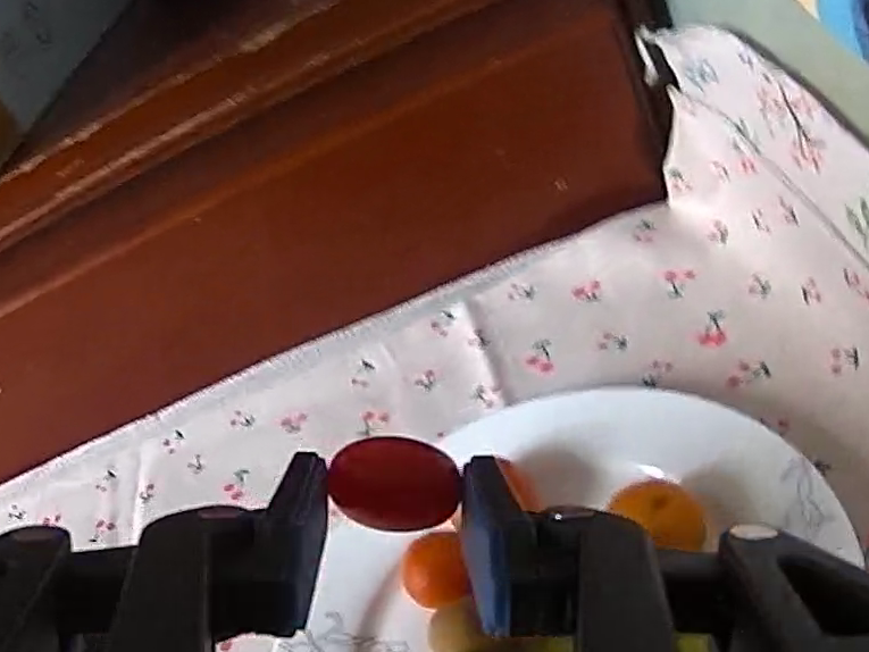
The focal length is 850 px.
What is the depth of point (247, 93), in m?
0.336
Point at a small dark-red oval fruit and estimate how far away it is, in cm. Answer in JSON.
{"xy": [389, 482], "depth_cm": 13.7}
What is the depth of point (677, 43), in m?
0.327
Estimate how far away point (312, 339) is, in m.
0.431
